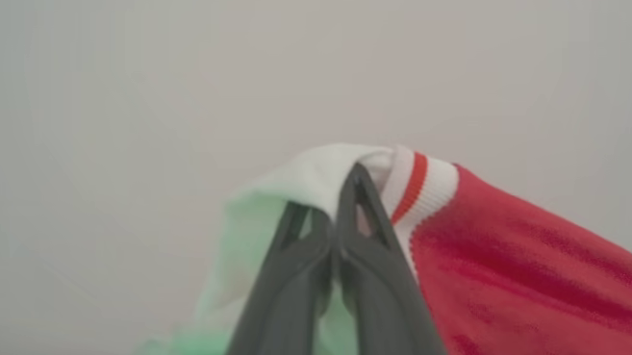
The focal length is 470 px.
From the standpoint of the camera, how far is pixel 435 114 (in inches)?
12.92

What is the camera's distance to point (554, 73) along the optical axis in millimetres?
355

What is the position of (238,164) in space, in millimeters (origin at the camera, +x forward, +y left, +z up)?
(296, 48, 8)

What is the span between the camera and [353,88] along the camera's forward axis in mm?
301

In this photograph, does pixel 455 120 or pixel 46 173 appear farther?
pixel 455 120

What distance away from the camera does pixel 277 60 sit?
0.28 meters

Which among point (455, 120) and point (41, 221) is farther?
point (455, 120)

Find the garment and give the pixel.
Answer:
(545,302)

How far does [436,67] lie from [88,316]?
10.95 inches

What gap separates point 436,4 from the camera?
0.30 m

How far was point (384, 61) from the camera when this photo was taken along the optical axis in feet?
0.99

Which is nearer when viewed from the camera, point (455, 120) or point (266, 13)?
point (266, 13)

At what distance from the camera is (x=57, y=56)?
0.812ft

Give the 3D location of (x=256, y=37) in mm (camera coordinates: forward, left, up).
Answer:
(270, 35, 82)

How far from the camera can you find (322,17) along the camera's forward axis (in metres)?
0.28

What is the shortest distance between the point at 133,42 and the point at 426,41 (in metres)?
0.18

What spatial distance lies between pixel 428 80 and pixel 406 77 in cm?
1.8

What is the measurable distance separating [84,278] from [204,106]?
0.13 metres
